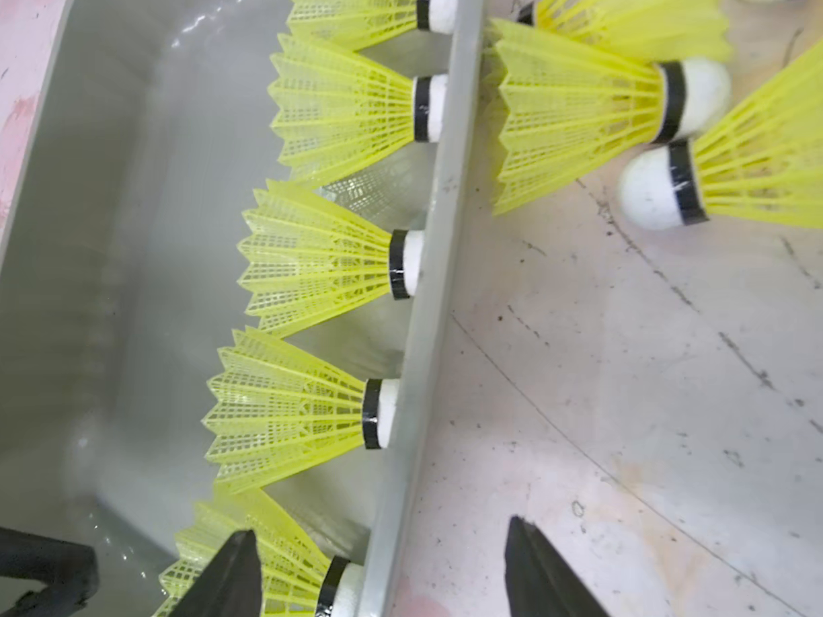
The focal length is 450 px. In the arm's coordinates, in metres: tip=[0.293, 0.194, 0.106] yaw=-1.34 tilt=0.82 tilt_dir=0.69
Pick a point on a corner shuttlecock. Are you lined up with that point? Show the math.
Corner shuttlecock: pixel (310, 583)
Where the gripper would land, going straight down: (482, 492)
Gap right in the picture ≈ -0.062 m
Gap up in the picture ≈ -0.031 m
Picture right, in the arm's axes = (cos(yaw), sin(yaw)) = (cos(-1.34), sin(-1.34)) = (0.229, -0.973)
Picture up, in the arm's axes = (-sin(yaw), cos(yaw)) = (0.973, 0.229)
Move = gap right · picture right + gap up · picture up = -0.062 · (0.229, -0.973) + (-0.031) · (0.973, 0.229) = (-0.044, 0.053) m
Target = tip + move = (0.293, 0.194) + (-0.044, 0.053) = (0.249, 0.247) m
Length of the move = √((-0.044)² + 0.053²) = 0.069 m
Lined up (within 0.02 m)? 0.069 ≥ 0.02, so no
